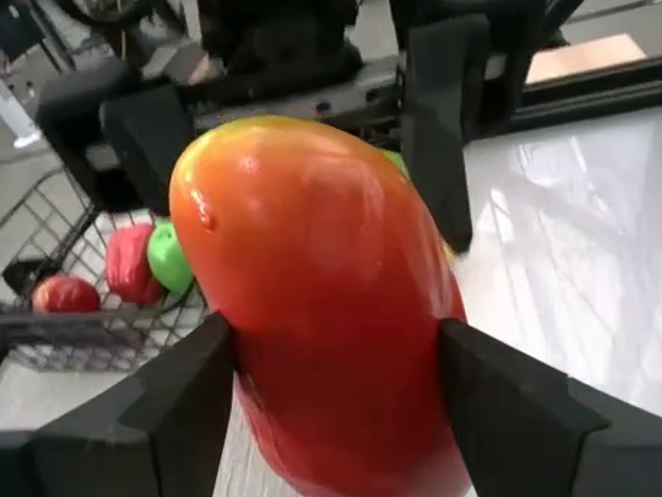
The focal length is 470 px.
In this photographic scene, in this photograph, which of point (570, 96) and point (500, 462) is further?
point (570, 96)

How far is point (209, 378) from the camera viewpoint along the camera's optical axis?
0.260 ft

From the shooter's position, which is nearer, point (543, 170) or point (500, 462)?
point (500, 462)

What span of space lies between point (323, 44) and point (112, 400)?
155mm

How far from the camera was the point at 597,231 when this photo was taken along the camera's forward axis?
1.293ft

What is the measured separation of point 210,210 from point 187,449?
0.045 m

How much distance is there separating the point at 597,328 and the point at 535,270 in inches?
2.52

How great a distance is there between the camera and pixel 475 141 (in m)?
0.515

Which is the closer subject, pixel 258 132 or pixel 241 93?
pixel 258 132

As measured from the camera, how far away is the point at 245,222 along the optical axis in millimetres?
91

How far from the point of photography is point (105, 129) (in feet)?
0.510

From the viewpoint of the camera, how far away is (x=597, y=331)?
0.336 m

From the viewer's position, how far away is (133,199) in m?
0.187

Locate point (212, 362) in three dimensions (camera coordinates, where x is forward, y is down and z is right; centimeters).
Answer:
(8.1, 2.0, -2.1)

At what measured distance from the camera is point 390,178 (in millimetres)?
101

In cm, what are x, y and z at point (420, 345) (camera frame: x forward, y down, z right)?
(10.1, 2.0, 1.9)

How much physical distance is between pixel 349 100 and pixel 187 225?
107 millimetres

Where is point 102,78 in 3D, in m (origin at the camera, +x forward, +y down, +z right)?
(0.161, -0.060, -0.082)

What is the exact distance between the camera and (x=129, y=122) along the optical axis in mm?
154

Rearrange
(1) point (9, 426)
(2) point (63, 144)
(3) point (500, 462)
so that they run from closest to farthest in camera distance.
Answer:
(3) point (500, 462) → (2) point (63, 144) → (1) point (9, 426)

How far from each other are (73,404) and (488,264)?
1.283 feet

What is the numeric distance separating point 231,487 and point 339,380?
27.4cm

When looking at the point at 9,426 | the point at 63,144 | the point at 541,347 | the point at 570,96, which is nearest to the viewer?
the point at 63,144
